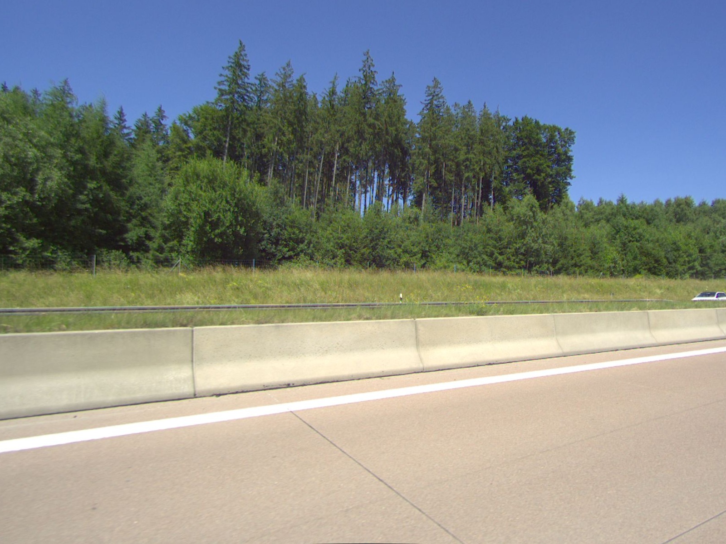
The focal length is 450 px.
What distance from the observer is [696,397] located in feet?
18.3

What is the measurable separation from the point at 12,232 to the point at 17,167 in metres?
3.85

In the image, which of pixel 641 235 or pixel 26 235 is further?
pixel 641 235

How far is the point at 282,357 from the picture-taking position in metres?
6.21

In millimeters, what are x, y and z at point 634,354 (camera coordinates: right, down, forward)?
(5303, 1552, 8623)

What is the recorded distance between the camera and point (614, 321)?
10227 millimetres

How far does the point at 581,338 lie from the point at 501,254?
4551 centimetres

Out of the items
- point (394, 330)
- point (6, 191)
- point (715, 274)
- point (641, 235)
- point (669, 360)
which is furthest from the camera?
point (715, 274)

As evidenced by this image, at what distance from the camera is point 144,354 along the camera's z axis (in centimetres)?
541

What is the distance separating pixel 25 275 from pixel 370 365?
27.4m

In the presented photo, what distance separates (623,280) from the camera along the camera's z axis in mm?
52632

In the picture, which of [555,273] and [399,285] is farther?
[555,273]

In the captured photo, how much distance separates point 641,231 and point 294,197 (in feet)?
194

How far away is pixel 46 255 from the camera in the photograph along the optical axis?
28222 millimetres

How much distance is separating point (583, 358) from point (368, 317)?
4.23 m

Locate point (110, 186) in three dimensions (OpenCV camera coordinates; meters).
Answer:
(-19.47, -6.36, 34.78)

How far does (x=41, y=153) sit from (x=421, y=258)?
3818cm

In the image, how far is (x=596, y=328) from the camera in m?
9.83

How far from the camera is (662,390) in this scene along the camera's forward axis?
19.6 feet

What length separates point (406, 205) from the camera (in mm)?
59937

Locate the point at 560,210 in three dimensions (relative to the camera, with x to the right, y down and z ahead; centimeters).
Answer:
(3273, -979, 7353)

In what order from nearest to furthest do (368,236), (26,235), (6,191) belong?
1. (6,191)
2. (26,235)
3. (368,236)

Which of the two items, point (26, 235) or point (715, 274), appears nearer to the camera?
point (26, 235)
